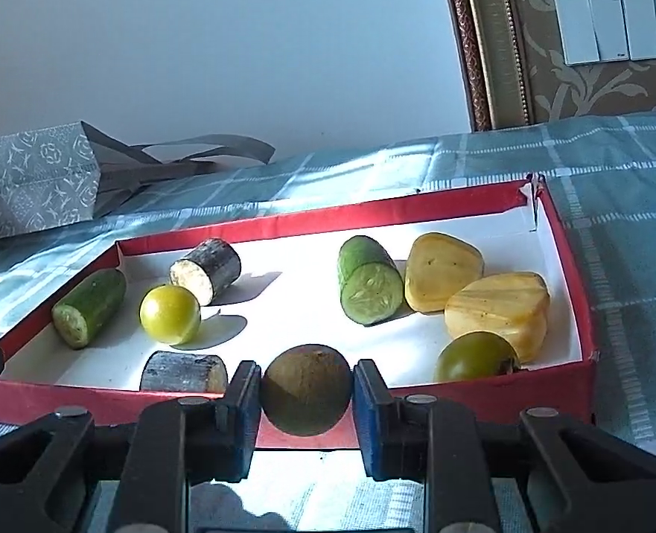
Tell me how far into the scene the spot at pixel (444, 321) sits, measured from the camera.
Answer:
280 mm
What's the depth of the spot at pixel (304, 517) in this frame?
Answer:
187 mm
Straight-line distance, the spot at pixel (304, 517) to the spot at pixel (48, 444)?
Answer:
130 mm
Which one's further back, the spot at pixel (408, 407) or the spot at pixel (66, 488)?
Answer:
The spot at pixel (408, 407)
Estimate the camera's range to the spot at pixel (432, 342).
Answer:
267 mm
